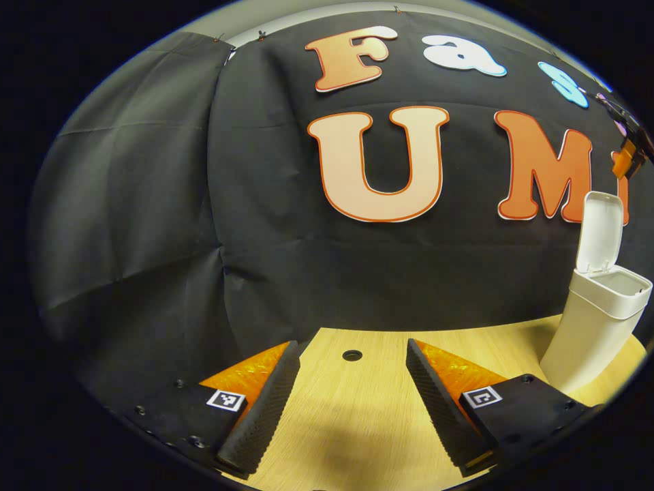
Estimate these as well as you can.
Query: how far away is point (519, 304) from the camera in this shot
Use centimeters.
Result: It's about 44 cm away.
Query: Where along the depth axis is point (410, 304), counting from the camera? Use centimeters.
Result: The camera is 55 cm from point (410, 304).
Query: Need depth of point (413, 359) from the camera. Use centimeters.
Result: Its depth is about 11 cm.
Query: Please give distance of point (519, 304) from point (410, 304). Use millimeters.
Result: It comes to 358 mm.
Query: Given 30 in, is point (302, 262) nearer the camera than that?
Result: yes
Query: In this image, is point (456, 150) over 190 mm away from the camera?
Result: yes
